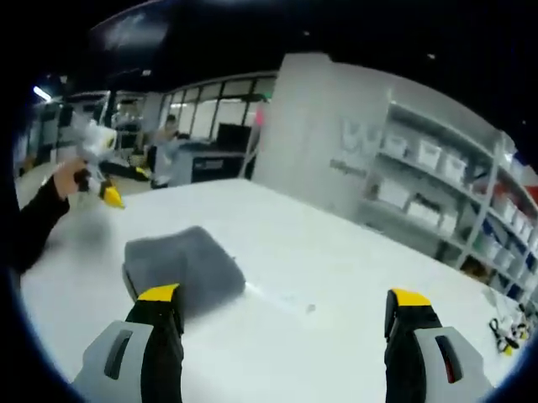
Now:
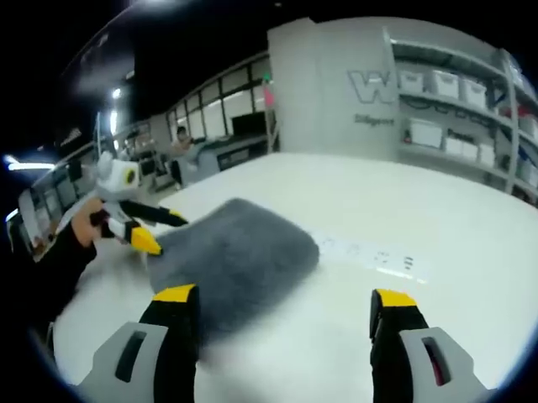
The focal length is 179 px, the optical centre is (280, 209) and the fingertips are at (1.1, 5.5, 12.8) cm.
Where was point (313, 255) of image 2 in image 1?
[239, 287]
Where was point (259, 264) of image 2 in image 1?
[201, 283]
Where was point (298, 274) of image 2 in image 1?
[224, 297]
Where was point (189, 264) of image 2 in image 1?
[156, 271]
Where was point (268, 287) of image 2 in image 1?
[202, 300]
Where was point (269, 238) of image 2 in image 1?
[213, 266]
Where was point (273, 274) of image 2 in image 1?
[210, 292]
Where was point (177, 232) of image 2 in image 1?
[148, 241]
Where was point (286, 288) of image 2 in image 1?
[214, 304]
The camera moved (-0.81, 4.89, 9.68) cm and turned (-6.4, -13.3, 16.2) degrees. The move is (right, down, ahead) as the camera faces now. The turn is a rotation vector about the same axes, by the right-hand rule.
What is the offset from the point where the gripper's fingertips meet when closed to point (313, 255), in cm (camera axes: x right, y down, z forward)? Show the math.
Same point in image 1: (239, 287)
Lens distortion: too large to triangulate
Depth by eye ≈ 22.2 cm
Right of the camera ≈ 4.2 cm
Down from the camera ≈ 6.0 cm
Offset = (right, down, depth) - fingertips = (4.2, 6.0, 22.2) - (1.1, 5.5, 12.8) = (3.1, 0.5, 9.4) cm
If I closed now, would that point be between the fingertips? no
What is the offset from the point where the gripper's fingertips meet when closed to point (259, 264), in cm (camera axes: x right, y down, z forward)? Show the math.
Same point in image 1: (201, 283)
Lens distortion: too large to triangulate
Depth by eye ≈ 19.2 cm
Right of the camera ≈ -2.3 cm
Down from the camera ≈ 6.2 cm
Offset = (right, down, depth) - fingertips = (-2.3, 6.2, 19.2) - (1.1, 5.5, 12.8) = (-3.4, 0.7, 6.4) cm
If I closed now, would that point be between the fingertips? no
